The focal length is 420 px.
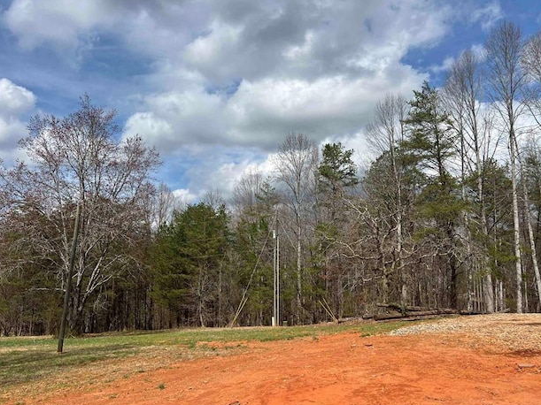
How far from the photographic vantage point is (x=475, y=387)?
19.2 ft

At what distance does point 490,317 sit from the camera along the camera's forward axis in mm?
14397

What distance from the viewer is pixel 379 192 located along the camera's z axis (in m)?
24.4

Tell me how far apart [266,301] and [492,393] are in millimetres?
27320

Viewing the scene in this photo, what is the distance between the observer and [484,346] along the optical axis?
29.0ft

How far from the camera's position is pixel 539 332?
32.7 ft

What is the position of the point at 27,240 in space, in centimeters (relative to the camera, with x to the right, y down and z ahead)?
(-1190, 184, 2046)

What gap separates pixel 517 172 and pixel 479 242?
4.93 meters

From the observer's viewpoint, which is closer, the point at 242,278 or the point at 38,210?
the point at 38,210

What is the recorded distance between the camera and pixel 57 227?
71.0 ft

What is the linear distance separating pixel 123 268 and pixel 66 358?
10563mm

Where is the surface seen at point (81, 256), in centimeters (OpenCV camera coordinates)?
(-965, 279, 2144)

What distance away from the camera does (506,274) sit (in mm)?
28453

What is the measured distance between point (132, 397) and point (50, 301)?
83.6 ft

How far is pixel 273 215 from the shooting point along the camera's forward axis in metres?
32.8

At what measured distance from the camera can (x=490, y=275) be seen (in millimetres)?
19977

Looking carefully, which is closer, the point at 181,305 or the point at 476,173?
the point at 476,173

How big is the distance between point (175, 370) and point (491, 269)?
1606cm

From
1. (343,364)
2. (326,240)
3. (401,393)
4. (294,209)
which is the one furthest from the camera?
(294,209)

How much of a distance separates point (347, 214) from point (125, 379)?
668 inches

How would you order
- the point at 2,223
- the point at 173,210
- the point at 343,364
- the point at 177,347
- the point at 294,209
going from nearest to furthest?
the point at 343,364 < the point at 177,347 < the point at 2,223 < the point at 294,209 < the point at 173,210

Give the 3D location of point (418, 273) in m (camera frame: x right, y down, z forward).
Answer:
(9.17, 4.43, 26.09)
